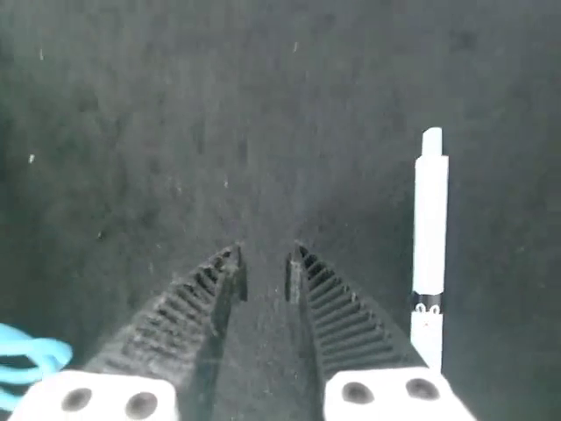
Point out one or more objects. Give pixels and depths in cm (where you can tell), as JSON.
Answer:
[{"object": "cord", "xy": [51, 353]}, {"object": "pen", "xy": [431, 228], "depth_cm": 15.4}]

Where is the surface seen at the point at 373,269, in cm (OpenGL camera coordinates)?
(4.0, -2.6, -16.3)

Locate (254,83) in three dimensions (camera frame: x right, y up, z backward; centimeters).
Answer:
(-0.9, 5.2, -17.0)

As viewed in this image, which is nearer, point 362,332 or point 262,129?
point 362,332

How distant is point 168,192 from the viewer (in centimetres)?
17.1

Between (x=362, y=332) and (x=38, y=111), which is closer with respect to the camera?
(x=362, y=332)

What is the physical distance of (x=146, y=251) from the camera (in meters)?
0.17

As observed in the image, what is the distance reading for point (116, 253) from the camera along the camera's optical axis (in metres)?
0.17

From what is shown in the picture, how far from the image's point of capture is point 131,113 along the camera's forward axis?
174 mm

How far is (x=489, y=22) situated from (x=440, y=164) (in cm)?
6.4

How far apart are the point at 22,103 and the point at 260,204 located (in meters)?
0.12

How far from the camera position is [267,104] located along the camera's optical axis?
0.17 m

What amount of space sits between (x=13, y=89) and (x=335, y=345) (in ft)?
0.59

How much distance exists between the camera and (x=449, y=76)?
0.16m

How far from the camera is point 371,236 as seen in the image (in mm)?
163

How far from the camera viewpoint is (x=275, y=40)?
17.0cm

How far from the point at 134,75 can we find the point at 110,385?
5.43 inches
